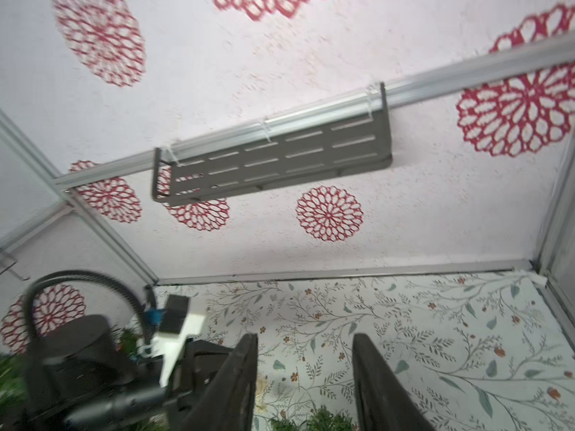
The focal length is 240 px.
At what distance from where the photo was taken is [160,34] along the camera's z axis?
441 mm

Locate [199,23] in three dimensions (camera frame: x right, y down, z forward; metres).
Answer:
(-0.146, -0.302, 0.413)

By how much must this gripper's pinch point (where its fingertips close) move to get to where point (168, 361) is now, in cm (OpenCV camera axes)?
(-14.3, 10.6, 19.3)

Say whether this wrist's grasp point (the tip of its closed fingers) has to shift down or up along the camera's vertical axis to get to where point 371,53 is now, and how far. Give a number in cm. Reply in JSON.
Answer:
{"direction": "up", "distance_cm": 29.1}

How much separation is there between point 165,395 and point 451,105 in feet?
1.86

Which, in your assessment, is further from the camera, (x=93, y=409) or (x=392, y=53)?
(x=392, y=53)

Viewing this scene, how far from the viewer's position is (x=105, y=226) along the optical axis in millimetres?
839

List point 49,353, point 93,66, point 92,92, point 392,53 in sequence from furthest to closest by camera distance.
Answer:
point 92,92, point 93,66, point 392,53, point 49,353

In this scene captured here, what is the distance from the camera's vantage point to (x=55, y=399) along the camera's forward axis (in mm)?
268

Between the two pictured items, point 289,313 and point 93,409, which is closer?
point 93,409

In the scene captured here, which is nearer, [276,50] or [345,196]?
[276,50]

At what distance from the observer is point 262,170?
471 millimetres

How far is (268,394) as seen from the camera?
511 mm

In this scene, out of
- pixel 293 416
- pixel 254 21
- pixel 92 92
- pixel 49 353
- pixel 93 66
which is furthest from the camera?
pixel 92 92

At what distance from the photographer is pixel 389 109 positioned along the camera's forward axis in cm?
41.6

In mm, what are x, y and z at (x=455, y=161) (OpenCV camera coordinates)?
(327, -98, 443)

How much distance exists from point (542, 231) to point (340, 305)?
46.4 centimetres

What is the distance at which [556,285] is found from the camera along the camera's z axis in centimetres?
47.6

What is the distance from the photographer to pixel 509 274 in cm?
49.4

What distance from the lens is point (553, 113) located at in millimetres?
357

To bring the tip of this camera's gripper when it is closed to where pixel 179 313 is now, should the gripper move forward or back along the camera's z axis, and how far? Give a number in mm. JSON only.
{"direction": "forward", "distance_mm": 193}

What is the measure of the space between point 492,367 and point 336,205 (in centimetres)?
40.5

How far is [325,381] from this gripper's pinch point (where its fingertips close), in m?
0.48

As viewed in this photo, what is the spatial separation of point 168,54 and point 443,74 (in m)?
0.48

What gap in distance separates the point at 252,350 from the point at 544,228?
0.67 m

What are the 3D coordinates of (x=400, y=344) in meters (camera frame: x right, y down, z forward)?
(0.234, 0.247, 0.482)

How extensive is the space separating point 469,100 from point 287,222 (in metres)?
0.45
